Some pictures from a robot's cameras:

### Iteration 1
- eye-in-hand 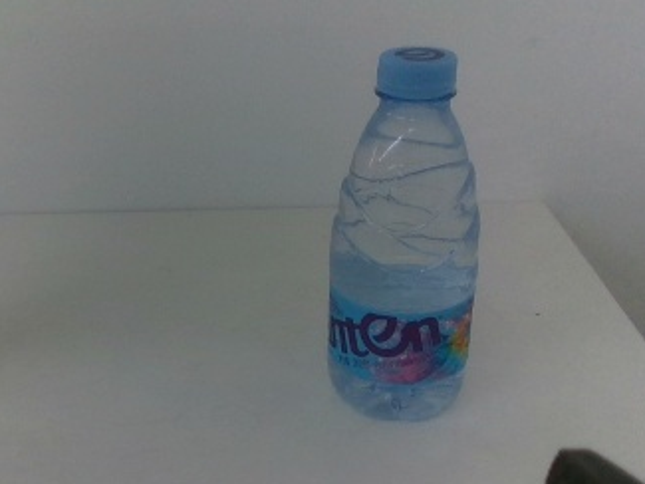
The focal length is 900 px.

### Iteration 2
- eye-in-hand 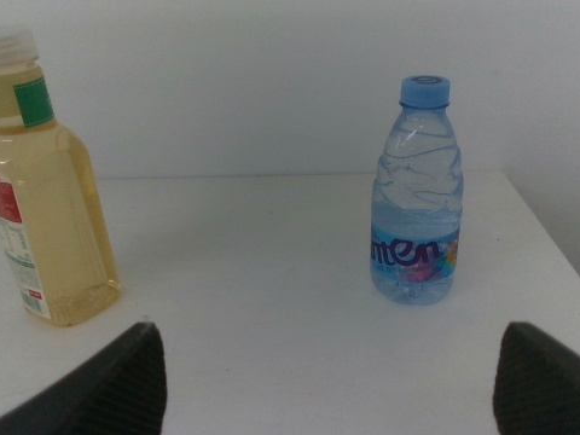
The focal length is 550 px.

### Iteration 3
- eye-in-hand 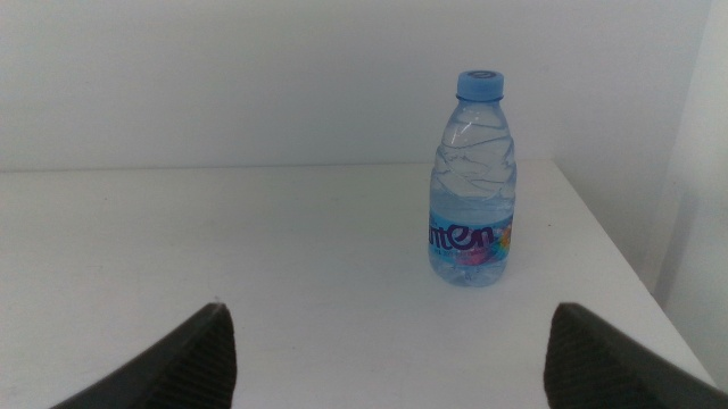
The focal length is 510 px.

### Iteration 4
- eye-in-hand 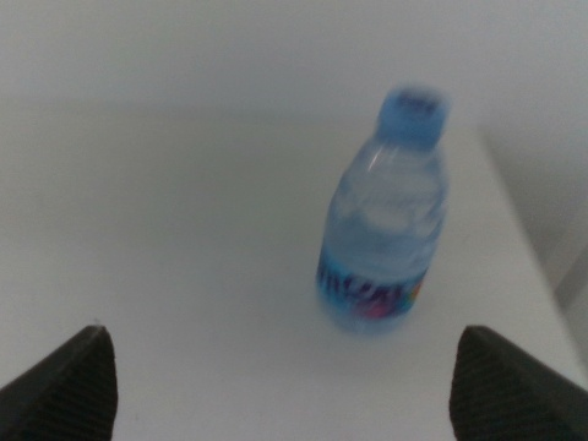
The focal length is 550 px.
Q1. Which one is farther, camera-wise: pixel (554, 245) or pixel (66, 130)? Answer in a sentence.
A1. Pixel (554, 245) sits farther back.

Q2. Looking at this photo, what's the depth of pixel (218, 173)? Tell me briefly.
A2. Estimated at 18.7 inches.

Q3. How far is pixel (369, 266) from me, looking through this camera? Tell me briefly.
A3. Somewhere near 12.4 inches.

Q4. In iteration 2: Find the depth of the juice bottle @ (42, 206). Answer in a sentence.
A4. I'd say 14.2 inches.

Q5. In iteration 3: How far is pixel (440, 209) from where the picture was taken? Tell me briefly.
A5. Roughly 15.3 inches.

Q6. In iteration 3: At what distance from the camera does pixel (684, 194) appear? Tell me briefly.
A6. About 23.5 inches.

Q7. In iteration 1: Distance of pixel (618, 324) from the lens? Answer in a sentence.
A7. I'd say 20.0 inches.

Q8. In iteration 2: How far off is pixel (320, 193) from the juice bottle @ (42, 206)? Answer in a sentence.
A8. It comes to 12.0 inches.

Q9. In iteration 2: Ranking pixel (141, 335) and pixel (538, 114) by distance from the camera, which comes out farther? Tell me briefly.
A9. Pixel (538, 114).

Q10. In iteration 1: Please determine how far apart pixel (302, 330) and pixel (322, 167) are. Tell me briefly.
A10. Close to 7.1 inches.

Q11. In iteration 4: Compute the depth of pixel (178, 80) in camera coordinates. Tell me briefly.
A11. Somewhere near 20.7 inches.

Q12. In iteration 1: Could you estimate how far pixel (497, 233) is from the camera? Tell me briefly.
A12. Close to 24.1 inches.

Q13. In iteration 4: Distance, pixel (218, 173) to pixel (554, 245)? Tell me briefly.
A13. Estimated: 16.9 inches.

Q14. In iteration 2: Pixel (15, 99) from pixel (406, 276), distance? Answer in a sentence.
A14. It's about 11.0 inches.

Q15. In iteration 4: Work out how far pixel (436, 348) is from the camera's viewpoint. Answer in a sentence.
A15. I'd say 14.3 inches.

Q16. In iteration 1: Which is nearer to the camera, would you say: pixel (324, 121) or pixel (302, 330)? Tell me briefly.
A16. Pixel (302, 330), by the look of it.

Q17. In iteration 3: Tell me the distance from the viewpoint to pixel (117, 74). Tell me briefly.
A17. 23.2 inches from the camera.

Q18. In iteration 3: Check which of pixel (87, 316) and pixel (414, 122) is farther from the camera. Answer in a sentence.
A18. I'd go with pixel (414, 122).

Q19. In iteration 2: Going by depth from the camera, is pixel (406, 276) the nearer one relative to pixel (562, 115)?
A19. yep

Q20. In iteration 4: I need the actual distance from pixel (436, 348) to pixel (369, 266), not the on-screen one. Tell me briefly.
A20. Best guess: 3.5 inches.

